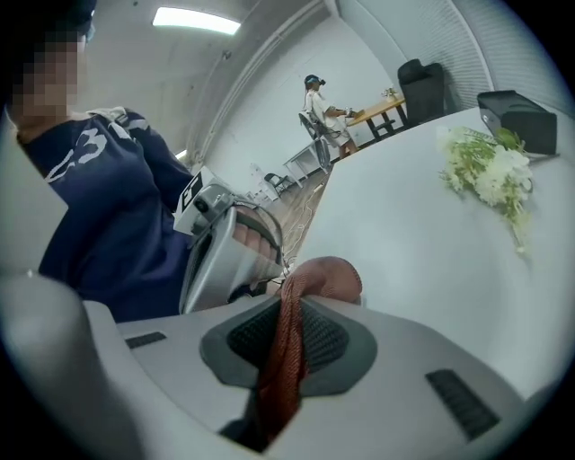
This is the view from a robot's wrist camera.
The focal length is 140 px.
Find which of pixel [269, 200] and pixel [261, 127] lies farther from the camera. -> pixel [269, 200]
I want to know how far pixel [269, 200] is from pixel [391, 175]. -> about 3.69 metres
What's the spatial distance between pixel [261, 127] and pixel [359, 143]? -> about 2.22 metres
